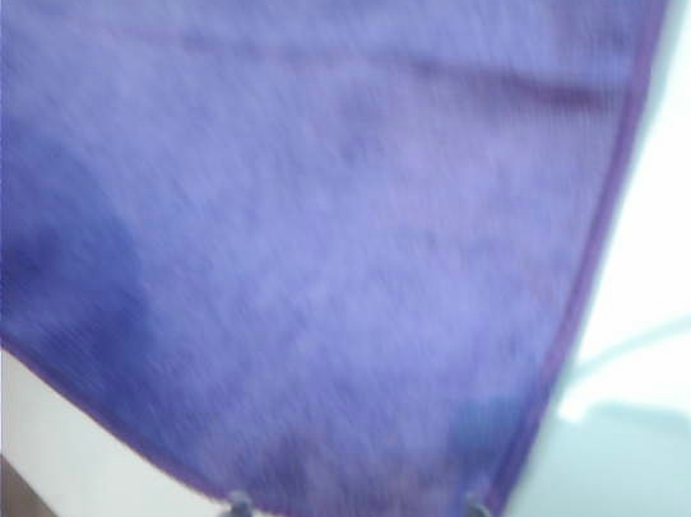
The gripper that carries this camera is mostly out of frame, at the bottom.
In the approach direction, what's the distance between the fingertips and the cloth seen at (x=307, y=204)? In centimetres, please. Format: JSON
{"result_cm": 11.9}

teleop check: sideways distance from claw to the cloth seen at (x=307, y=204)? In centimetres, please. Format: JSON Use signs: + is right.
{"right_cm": -3.0}

